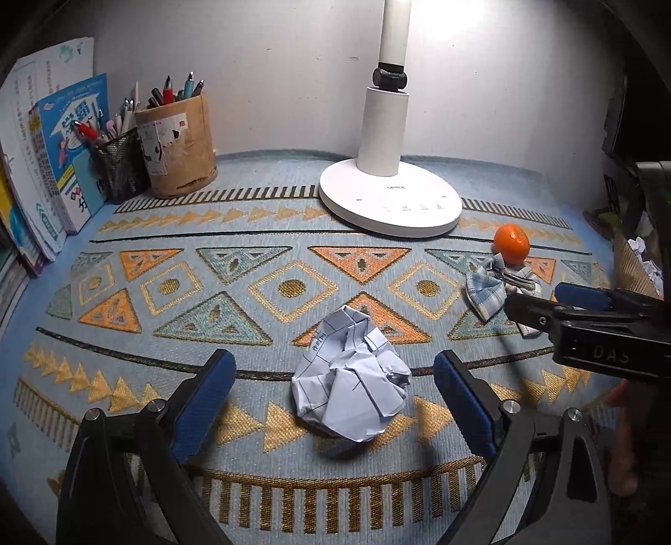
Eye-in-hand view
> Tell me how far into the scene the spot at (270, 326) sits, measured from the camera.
Roughly 0.159 metres
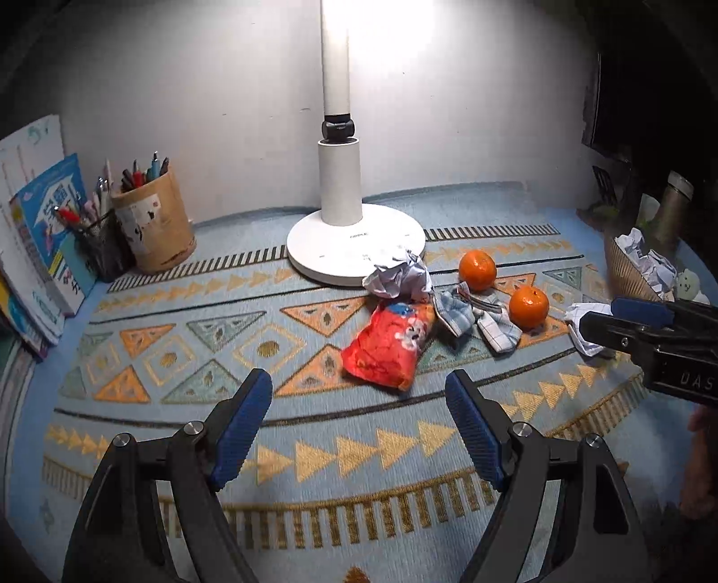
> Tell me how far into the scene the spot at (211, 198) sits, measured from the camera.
Roughly 0.345 metres
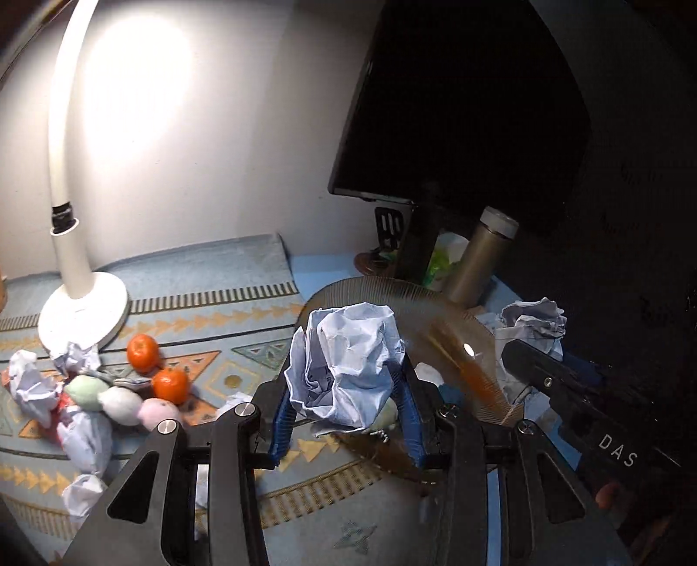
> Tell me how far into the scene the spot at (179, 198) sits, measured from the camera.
Roughly 0.318 metres
